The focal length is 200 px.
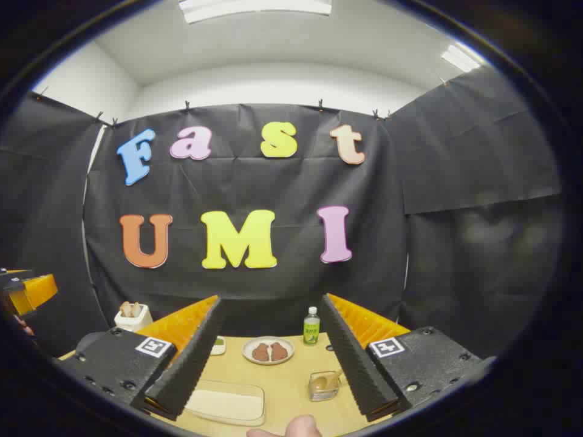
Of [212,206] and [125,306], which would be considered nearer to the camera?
[125,306]

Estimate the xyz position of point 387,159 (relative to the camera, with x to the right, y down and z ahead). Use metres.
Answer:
(0.605, -0.416, 1.070)

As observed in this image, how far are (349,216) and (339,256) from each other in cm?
23.0

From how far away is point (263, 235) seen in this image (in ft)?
2.943

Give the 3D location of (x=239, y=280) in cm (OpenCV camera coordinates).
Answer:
(-23.3, 32.4, 83.3)

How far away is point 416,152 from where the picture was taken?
0.898 m

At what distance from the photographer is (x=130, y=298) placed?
2.173ft

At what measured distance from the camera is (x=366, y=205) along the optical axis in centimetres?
100.6

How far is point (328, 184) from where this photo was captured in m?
1.002

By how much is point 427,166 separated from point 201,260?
127.1 centimetres

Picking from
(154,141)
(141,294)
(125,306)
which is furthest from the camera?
(154,141)

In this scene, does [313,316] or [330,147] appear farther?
[330,147]

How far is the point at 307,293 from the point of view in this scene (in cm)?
87.9

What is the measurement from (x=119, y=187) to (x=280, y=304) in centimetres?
107.2

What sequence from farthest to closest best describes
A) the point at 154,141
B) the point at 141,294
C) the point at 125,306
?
1. the point at 154,141
2. the point at 141,294
3. the point at 125,306

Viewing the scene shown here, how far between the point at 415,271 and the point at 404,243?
0.647ft

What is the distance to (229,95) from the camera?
0.996 m

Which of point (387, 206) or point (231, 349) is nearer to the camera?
point (231, 349)

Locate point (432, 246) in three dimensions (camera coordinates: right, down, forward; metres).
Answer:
(0.724, 0.154, 0.794)

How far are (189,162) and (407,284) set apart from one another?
1.401m

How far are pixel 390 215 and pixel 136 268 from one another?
1379 millimetres

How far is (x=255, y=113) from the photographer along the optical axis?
3.247ft

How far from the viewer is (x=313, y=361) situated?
1.722ft
